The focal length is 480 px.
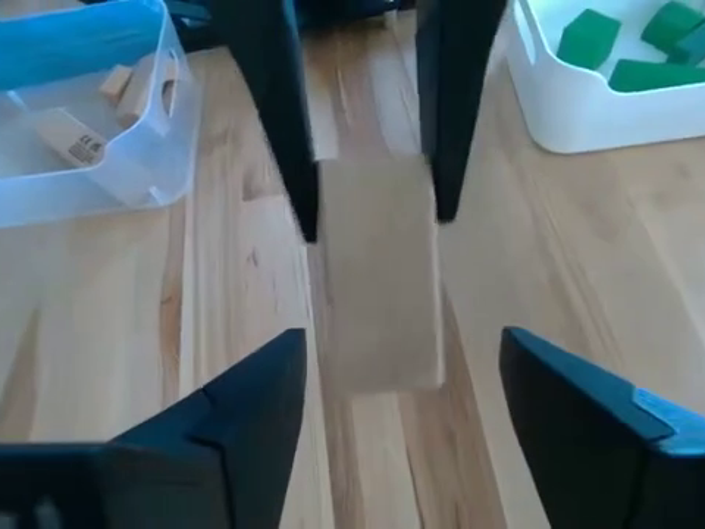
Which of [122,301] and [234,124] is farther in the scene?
[234,124]

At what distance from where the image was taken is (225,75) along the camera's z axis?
1.394ft

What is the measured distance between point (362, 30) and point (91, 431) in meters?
0.38

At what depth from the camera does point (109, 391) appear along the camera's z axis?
0.994 feet

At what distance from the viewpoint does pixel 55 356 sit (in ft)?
1.05

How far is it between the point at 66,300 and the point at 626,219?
388 millimetres

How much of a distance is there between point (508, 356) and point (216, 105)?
0.38m

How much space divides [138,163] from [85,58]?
6.69 inches

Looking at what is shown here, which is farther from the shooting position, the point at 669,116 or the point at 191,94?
the point at 191,94

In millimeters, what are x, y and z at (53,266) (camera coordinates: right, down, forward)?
(-219, 2, 353)

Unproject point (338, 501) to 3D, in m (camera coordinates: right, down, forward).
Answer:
(-0.007, 0.128, 0.256)

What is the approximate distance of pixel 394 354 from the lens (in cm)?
12.2

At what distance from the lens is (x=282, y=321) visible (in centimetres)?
31.0

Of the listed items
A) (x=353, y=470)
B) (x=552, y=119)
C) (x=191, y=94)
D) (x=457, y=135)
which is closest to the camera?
(x=457, y=135)

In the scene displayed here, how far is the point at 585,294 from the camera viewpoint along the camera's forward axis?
0.29 meters

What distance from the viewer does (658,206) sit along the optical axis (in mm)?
311

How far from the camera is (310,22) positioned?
1.395 ft
